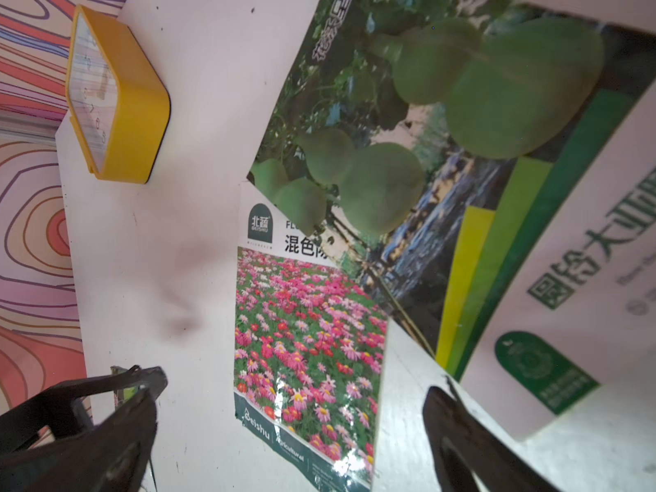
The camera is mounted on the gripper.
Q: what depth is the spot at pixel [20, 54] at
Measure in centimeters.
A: about 33.2cm
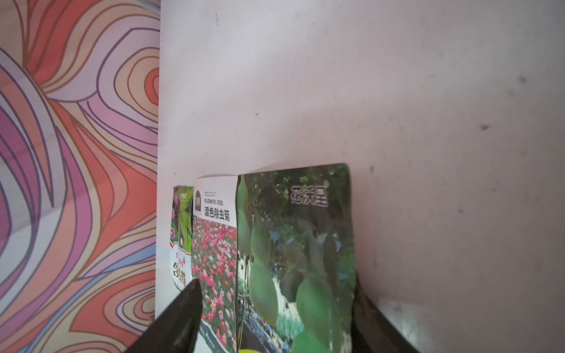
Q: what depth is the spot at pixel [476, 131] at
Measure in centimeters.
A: about 6.5cm
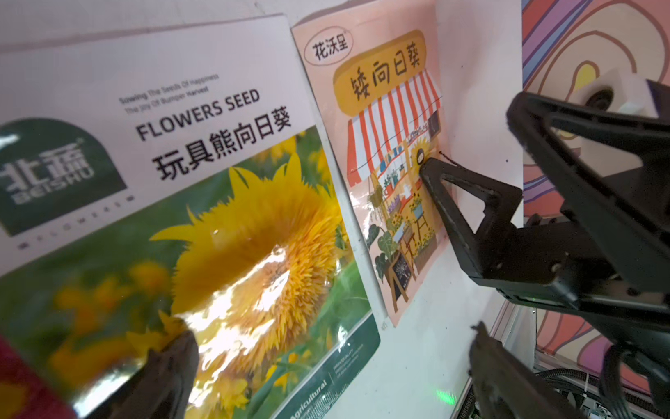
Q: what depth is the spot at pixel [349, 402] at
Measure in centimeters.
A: about 17.5cm
